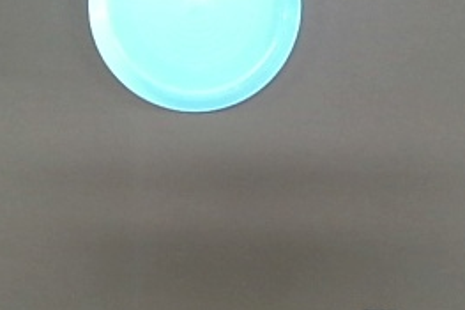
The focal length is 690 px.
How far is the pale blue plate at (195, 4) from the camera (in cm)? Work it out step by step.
Actual span ≈ 18.5 cm
Edge pixels: (89, 4), (299, 4)
Apparent span = 299 − 89 = 210 px
Distance = focal length × actual span / apparent span = 690 × 18.5 / 210 = 60.8 cm
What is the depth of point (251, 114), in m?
0.615
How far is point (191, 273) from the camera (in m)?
0.625
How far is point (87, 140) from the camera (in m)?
0.618
